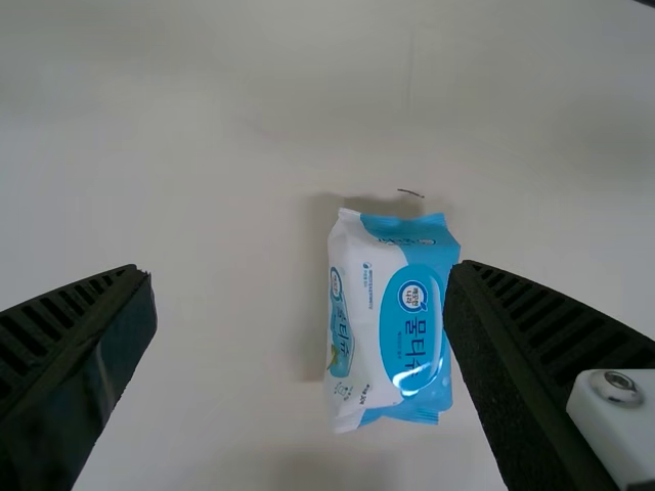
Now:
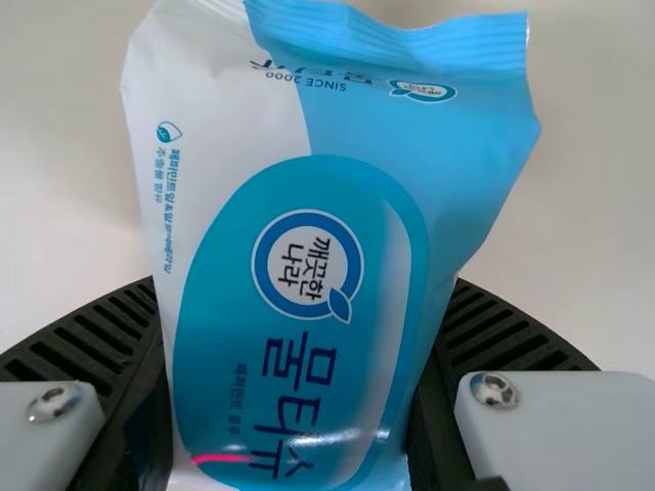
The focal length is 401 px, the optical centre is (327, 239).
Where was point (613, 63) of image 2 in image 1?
[488, 150]
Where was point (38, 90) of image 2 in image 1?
[214, 200]
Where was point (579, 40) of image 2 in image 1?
[474, 141]
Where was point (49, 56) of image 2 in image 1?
[219, 180]
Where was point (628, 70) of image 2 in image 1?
[493, 152]
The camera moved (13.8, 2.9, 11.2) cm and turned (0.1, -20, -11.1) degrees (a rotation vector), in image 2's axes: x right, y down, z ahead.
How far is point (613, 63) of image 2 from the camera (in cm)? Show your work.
In image 1: (488, 150)
Lens distortion: small
Corrected for the turn = (488, 150) rotated by (-0.1, 20, 11.1) degrees = (705, 185)
Disparity in y = 185 − 63 = 122 px
Pixels from centre = 185 − 239 = -54 px
Depth = (focal length × move down − pixels from centre × move ahead) / disparity = (401 × 2.9 − (-54) × 11.2) / 122 = (1162.9 − (-604.8)) / 122 = 1767.7 / 122 = 14.5 cm
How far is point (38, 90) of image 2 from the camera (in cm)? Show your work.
In image 1: (214, 200)
Lens distortion: small
Corrected for the turn = (214, 200) rotated by (-0.1, 20, 11.1) degrees = (365, 195)
Disparity in x = 365 − 38 = 327 px
Pixels from centre = 365 − 327 = 38 px
Depth = (focal length × move right − pixels from centre × move ahead) / disparity = (401 × 13.8 − 38 × 11.2) / 327 = (5533.8 − 425.6) / 327 = 5108.2 / 327 = 15.6 cm
